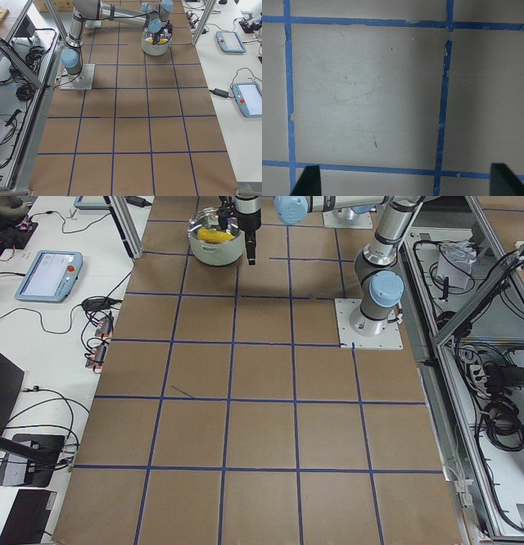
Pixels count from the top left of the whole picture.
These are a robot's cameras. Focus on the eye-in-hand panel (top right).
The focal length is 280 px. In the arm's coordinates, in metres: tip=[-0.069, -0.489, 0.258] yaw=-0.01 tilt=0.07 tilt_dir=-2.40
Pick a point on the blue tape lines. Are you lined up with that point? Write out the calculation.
Blue tape lines: pixel (367, 21)
Spot straight below the gripper: (399, 81)
Gap right in the picture ≈ -0.045 m
Gap up in the picture ≈ 0.091 m
Picture right, in the arm's axes = (cos(yaw), sin(yaw)) = (cos(-0.01), sin(-0.01)) = (1.000, -0.010)
Picture up, in the arm's axes = (-sin(yaw), cos(yaw)) = (0.010, 1.000)
Move = gap right × picture right + gap up × picture up = -0.045 × (1.000, -0.010) + 0.091 × (0.010, 1.000) = (-0.044, 0.091) m
Goal = tip + move = (-0.069, -0.489) + (-0.044, 0.091) = (-0.113, -0.398) m
Length of the move = √((-0.044)² + 0.091²) = 0.101 m
Lined up (within 0.02 m)? 0.101 ≥ 0.02, so no
